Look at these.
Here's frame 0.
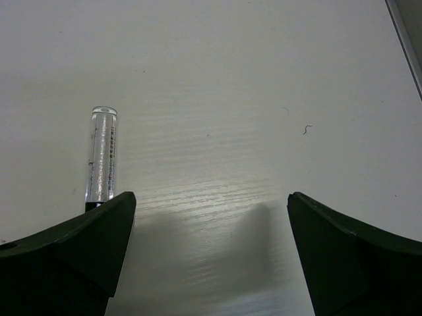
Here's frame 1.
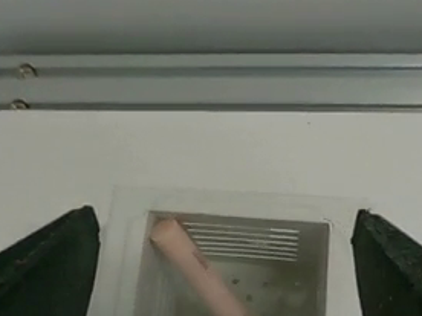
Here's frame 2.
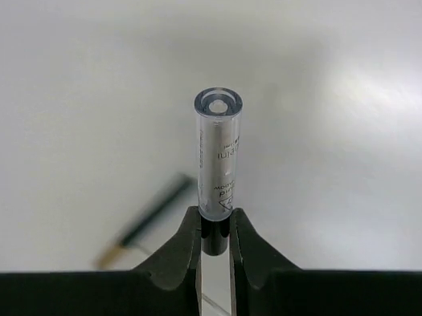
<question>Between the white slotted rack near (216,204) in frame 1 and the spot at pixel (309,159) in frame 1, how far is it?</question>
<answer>Around 15.3 cm, point to point.</answer>
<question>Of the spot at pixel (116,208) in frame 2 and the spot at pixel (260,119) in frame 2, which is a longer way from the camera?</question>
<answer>The spot at pixel (116,208) in frame 2 is further.</answer>
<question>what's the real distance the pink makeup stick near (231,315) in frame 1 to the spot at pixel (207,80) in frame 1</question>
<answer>It's about 21.2 cm.</answer>
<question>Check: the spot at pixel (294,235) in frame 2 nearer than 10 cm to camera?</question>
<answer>No.</answer>
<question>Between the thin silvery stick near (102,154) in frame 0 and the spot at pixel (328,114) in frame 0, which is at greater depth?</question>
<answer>It would be the spot at pixel (328,114) in frame 0.</answer>
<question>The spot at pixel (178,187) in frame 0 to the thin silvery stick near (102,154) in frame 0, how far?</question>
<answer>About 4.9 cm.</answer>
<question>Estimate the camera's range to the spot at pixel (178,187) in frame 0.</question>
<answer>16.0 cm from the camera.</answer>
